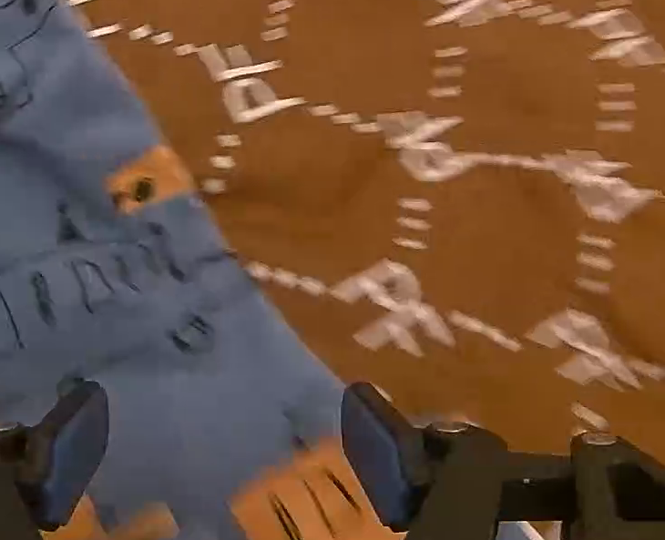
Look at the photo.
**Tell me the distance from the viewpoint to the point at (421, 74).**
approximately 10.5 inches

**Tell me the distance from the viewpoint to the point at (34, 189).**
approximately 7.4 inches

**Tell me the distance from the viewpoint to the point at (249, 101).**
approximately 9.3 inches

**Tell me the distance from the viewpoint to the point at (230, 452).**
approximately 7.0 inches

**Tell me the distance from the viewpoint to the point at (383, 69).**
approximately 10.3 inches

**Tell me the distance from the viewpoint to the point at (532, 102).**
approximately 10.4 inches

